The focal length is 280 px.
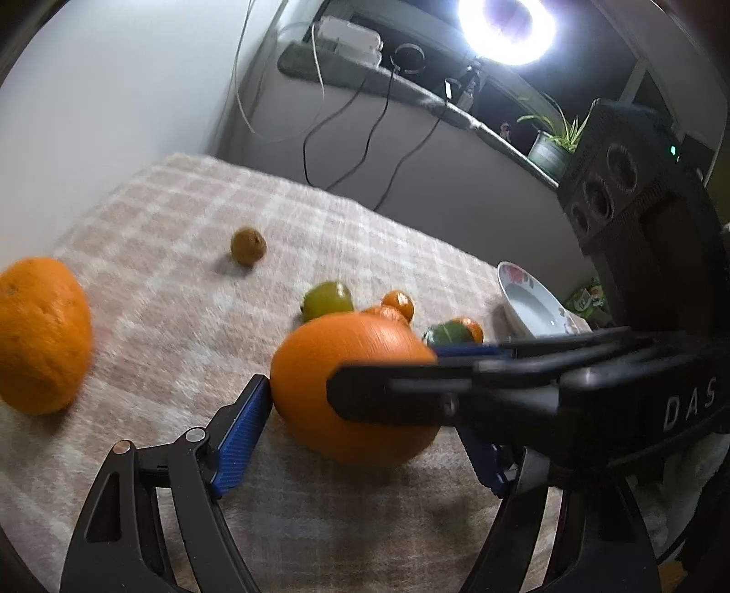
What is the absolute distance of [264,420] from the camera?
0.336 feet

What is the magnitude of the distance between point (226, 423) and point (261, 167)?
58.7cm

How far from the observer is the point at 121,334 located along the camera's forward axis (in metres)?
0.109

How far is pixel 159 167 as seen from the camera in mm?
224

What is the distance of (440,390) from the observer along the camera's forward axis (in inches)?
2.58

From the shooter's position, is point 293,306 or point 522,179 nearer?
point 293,306

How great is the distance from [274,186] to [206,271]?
15.9 cm

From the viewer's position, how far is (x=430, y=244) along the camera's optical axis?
347 millimetres

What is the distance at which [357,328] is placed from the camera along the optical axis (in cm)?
10.5

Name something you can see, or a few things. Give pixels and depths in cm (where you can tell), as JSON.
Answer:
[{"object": "potted plant", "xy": [552, 146], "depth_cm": 54.6}, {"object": "bright ring light", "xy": [507, 27]}, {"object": "white floral bowl", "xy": [531, 299], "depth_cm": 34.3}]

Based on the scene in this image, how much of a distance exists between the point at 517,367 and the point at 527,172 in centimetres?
71.2

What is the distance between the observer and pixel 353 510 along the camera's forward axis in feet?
0.341

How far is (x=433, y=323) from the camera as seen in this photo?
0.766 ft

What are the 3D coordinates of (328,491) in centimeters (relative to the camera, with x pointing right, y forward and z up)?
(-1.4, 10.8, -8.7)

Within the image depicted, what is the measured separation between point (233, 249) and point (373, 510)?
0.587ft

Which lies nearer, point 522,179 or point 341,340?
point 341,340

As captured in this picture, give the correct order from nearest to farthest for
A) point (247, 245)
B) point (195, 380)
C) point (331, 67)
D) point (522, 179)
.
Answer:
point (195, 380)
point (247, 245)
point (331, 67)
point (522, 179)

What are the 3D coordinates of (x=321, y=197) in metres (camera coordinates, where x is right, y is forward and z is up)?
(-0.044, 0.307, 0.122)
